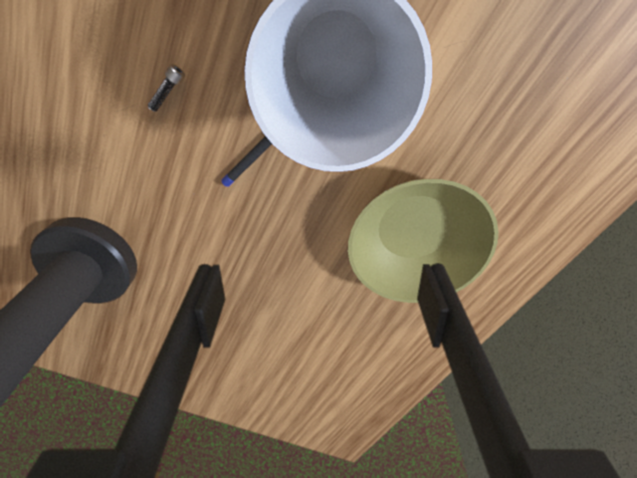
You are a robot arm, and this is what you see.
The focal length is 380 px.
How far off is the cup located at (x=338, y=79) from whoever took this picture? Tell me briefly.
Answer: 27 cm or so.
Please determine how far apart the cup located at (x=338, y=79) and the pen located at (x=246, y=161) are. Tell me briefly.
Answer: Approximately 9 cm.
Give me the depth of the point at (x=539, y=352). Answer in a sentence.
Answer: The camera is 62 cm from the point at (x=539, y=352).
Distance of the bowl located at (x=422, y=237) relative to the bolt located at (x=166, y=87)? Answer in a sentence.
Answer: My estimate is 24 cm.
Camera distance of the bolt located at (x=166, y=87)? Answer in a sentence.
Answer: I'd estimate 27 cm.
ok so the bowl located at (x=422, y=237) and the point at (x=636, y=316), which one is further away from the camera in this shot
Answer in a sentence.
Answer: The farther one is the point at (x=636, y=316).
